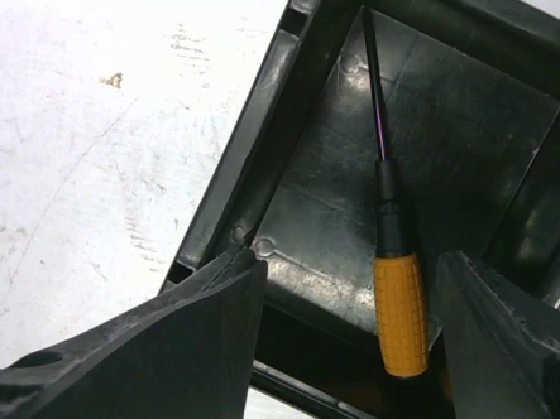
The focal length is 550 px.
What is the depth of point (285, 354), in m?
0.233
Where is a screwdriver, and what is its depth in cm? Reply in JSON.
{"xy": [398, 283], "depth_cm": 23.6}
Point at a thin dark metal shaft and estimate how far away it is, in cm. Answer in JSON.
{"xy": [381, 123], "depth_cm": 24.4}
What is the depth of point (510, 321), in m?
0.091
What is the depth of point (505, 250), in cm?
22.6
